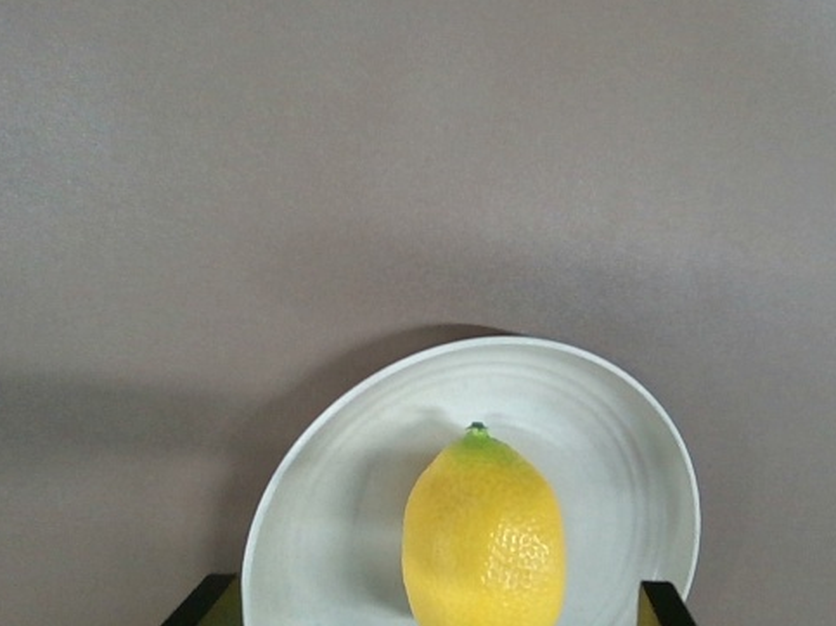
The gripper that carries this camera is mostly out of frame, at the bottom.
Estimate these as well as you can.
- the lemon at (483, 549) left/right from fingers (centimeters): right 1.0
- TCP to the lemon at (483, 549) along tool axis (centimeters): 6.8
